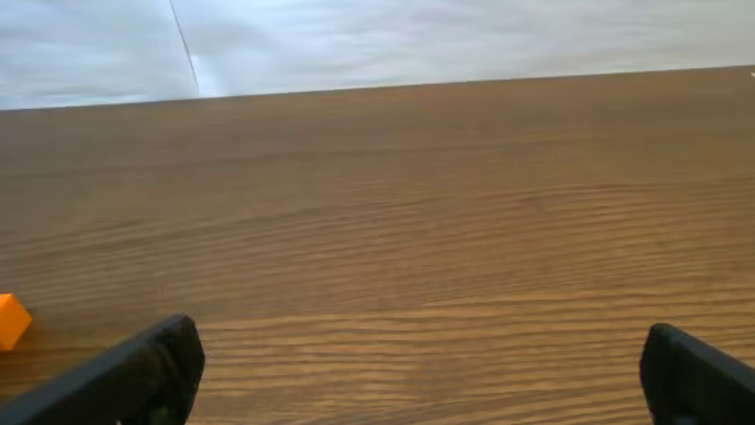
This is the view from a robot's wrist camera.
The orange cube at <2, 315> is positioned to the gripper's left.
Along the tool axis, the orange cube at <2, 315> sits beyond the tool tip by 14.6 cm.
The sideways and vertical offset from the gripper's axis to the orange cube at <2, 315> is 27.4 cm to the left and 12.9 cm down.
